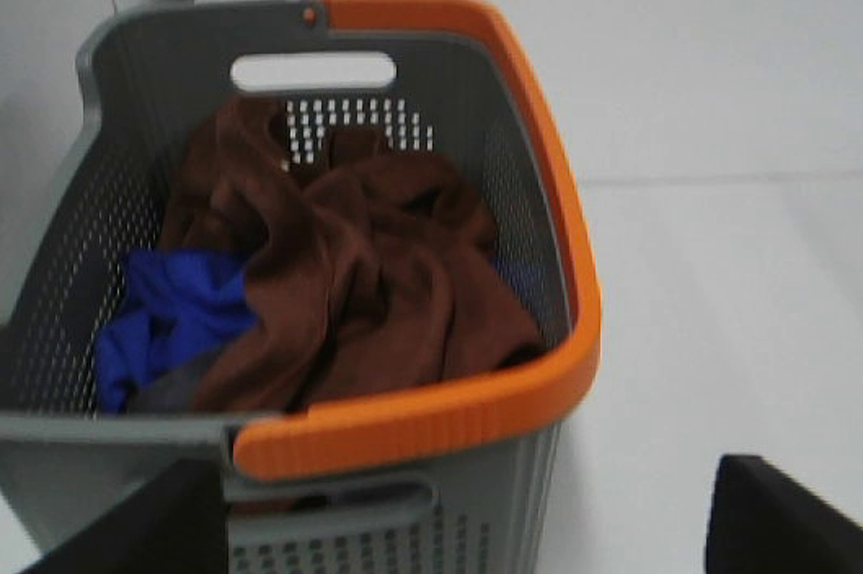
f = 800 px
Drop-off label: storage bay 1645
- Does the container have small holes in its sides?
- Yes, it does.
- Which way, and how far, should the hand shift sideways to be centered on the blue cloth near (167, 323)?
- Left: 16.9 cm
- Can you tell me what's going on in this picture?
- A grey plastic basket with an orange handle holds crumpled brown and blue fabric, set against a plain white background, with dark gripper tips at the lower edges.
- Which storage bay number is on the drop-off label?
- The label says storage bay 1645.
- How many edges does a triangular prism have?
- A triangular prism has nine edges.
